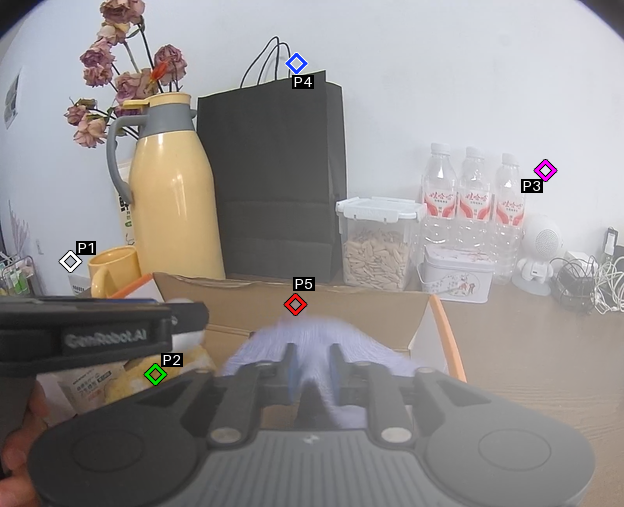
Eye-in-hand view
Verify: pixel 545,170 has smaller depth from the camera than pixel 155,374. No.
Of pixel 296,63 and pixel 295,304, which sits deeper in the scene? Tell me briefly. Pixel 296,63 is the farther one.
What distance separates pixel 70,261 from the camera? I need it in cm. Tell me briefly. Depth: 93.1cm.
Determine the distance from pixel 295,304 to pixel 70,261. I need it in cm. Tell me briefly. ~122.0cm
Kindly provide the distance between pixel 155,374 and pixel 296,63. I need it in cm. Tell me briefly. It's about 54.5cm.
